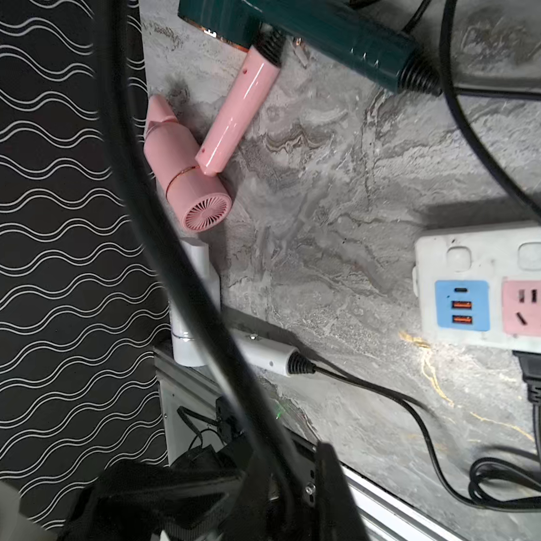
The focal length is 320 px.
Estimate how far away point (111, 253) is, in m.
0.538
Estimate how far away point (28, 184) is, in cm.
44.2
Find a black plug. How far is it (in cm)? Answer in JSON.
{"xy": [538, 365], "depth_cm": 21.5}
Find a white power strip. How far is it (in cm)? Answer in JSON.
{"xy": [503, 290], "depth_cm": 20.9}
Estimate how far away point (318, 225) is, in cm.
32.7
